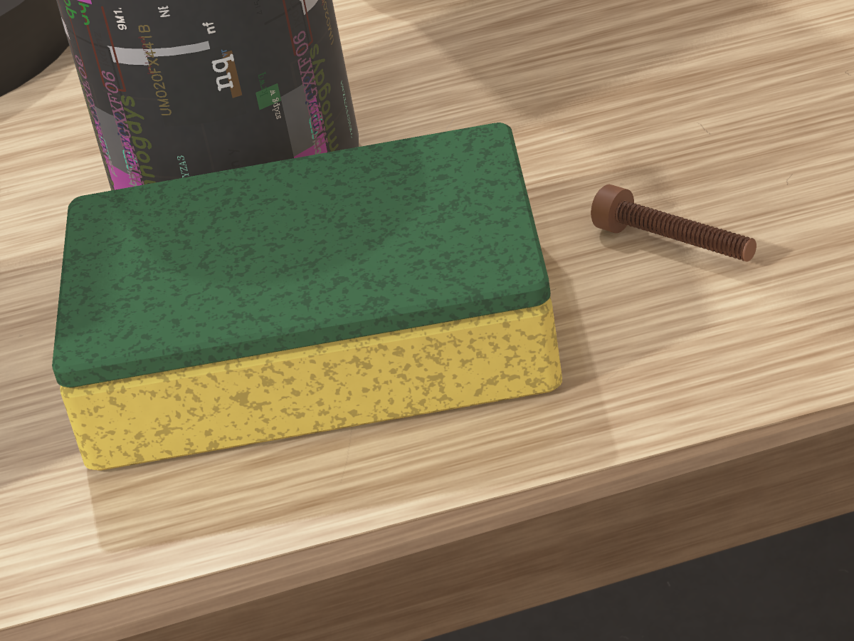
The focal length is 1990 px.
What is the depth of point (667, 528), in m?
0.44
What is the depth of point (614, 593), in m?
1.41
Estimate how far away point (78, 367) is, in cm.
43.6
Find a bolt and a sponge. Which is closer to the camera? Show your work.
Bolt: at (625, 212), depth ~ 49.5 cm
Sponge: at (302, 298), depth ~ 44.4 cm
Compare the depths: 44.4 < 49.5
Answer: sponge
